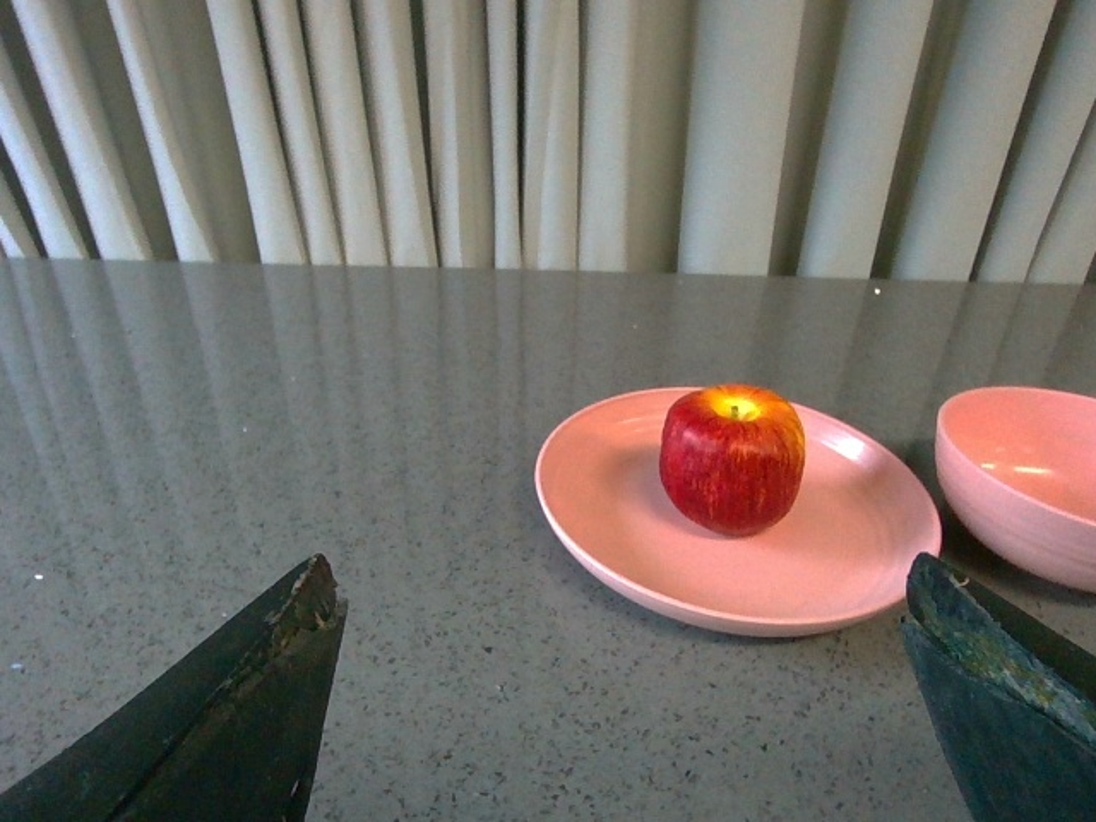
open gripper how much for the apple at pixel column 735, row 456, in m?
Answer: 0.065 m
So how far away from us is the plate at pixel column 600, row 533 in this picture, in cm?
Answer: 33.7 cm
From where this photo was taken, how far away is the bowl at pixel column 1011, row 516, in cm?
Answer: 28.9 cm
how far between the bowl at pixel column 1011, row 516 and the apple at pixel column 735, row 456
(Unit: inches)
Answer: 4.7 in
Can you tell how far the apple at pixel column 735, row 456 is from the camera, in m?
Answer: 0.301 m
